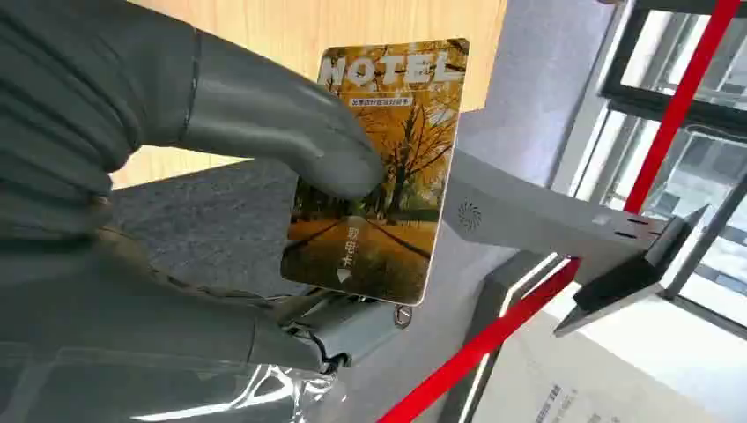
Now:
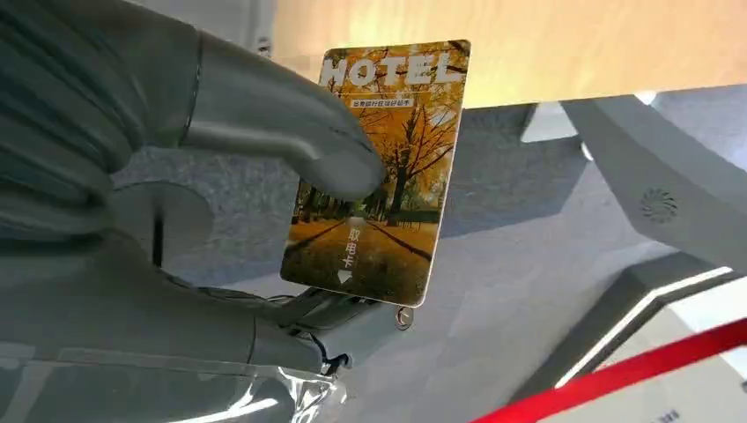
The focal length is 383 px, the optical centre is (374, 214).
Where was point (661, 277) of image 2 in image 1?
[512, 276]
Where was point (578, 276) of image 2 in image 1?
[450, 293]
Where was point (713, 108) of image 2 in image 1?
[498, 136]
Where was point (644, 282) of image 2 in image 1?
[502, 283]
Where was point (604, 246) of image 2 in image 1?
[462, 261]
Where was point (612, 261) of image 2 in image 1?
[473, 272]
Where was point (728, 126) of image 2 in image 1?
[513, 147]
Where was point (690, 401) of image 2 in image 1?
[562, 372]
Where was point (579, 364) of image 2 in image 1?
[477, 374]
